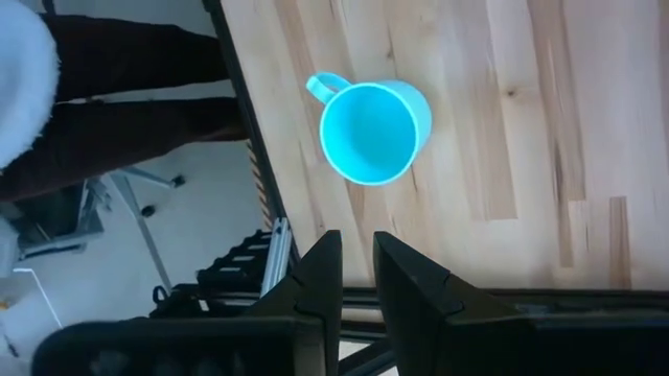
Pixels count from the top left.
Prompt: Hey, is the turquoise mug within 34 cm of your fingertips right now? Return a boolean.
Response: true

